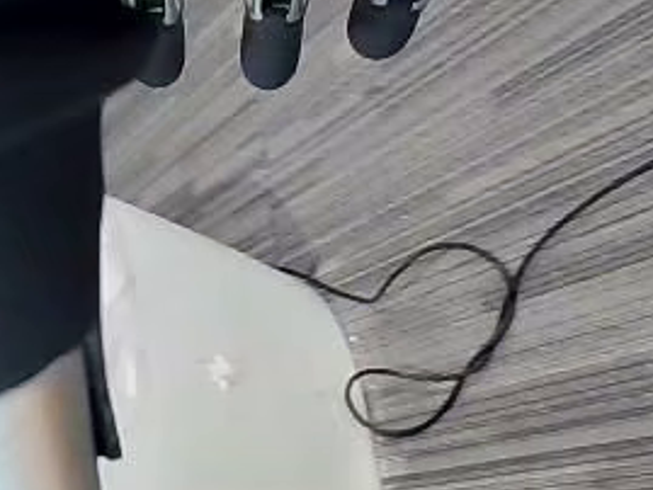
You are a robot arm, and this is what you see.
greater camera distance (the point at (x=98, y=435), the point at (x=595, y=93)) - The point at (x=595, y=93).
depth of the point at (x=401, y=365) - 87.4 centimetres.
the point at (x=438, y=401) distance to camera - 83.4 centimetres.
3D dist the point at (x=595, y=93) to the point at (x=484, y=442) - 35.5 centimetres.
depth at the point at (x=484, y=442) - 79.0 centimetres.
